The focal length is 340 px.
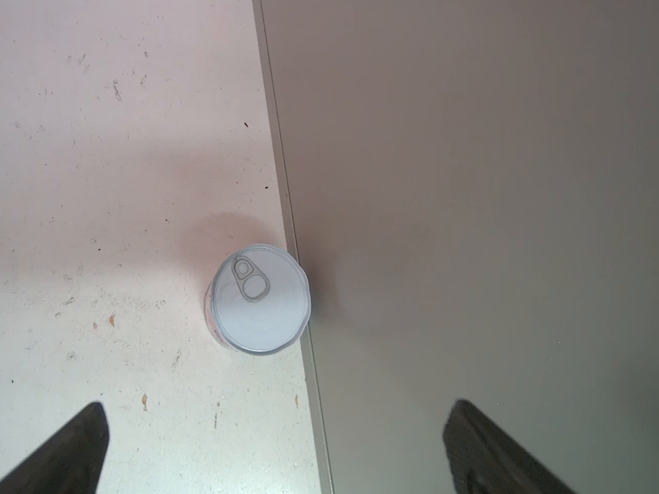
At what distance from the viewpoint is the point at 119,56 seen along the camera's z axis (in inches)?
11.85

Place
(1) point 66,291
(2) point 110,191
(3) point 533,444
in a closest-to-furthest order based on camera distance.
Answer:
(3) point 533,444
(1) point 66,291
(2) point 110,191

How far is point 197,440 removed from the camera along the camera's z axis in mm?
257

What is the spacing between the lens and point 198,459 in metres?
0.255

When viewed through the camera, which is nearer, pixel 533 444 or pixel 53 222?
pixel 533 444

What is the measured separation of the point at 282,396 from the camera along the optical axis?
0.291 meters

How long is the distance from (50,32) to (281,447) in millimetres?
410

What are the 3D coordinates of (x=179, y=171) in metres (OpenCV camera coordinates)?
(-0.141, -0.067, 0.300)

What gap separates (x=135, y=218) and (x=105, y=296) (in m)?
0.066

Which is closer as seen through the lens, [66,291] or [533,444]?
[533,444]

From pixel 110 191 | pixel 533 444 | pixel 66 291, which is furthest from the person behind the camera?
pixel 110 191

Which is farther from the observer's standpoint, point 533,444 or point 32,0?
point 32,0

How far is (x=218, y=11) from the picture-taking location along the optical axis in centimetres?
36.0

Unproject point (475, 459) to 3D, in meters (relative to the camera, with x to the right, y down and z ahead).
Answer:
(0.033, 0.047, 0.090)

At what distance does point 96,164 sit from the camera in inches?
10.62

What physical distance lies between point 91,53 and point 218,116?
13.3cm

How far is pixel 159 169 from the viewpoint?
292 millimetres

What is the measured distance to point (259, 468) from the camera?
271 millimetres

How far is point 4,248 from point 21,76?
0.150 m

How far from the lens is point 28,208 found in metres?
0.240

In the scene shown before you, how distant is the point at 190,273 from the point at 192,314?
3.2 cm

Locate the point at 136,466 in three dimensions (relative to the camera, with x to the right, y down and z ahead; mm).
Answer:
(-141, 150, 236)

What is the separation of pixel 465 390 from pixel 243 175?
0.247 m
